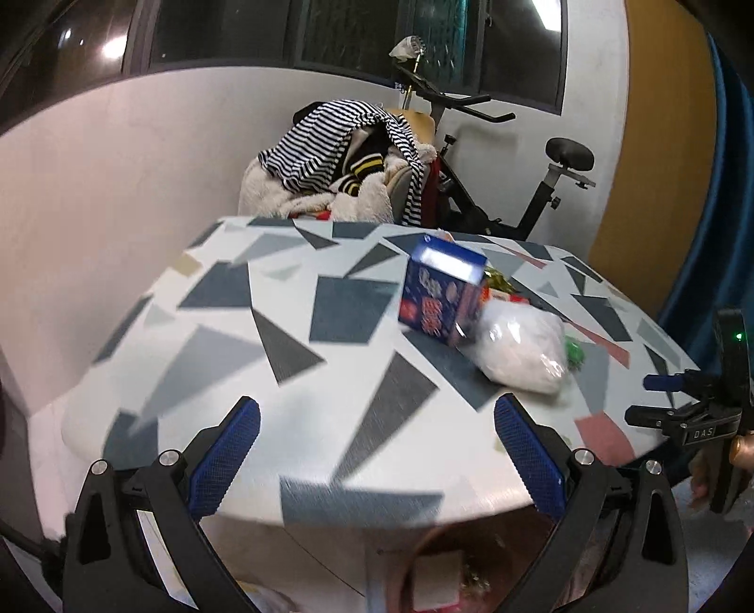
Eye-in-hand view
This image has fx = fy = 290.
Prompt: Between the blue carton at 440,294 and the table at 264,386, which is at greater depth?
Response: The blue carton is the more distant one.

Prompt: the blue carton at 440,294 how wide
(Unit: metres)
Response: I'd say 0.082 m.

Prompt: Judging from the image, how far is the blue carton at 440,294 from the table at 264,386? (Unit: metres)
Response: Approximately 0.194 m.

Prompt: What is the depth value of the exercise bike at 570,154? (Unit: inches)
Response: It's roughly 29.0 in from the lens.

